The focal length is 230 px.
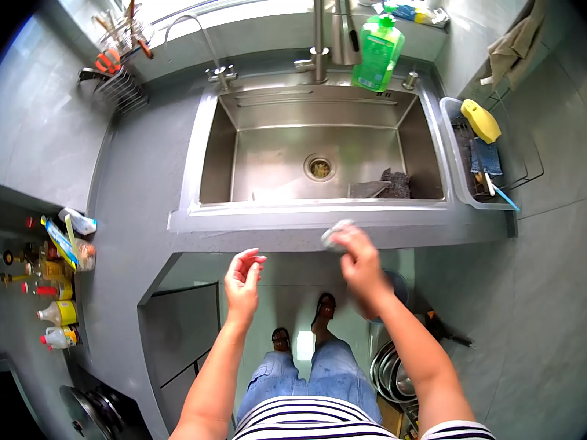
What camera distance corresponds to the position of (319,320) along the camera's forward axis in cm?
114.1

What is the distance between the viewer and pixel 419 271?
3.621ft

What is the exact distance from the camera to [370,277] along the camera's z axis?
38.0 centimetres

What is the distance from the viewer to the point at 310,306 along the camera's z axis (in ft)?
4.286

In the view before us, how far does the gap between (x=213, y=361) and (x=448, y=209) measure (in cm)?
63.5

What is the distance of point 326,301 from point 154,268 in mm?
910

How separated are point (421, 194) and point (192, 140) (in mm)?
757

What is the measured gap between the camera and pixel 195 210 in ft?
1.737

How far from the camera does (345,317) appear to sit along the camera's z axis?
1188mm

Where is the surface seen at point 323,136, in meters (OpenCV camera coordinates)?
(0.173, -0.488, 1.255)

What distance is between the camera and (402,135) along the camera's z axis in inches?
29.65

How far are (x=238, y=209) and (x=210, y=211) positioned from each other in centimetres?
7.1

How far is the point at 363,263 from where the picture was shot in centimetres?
39.3

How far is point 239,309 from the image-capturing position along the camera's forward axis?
369 millimetres

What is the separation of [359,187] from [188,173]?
0.522 meters

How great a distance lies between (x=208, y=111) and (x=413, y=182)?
0.712 meters

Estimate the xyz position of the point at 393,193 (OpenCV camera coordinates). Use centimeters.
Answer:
(32.7, -9.0, 68.7)

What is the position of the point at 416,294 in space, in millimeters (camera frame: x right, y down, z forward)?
(718, 439, 1138)
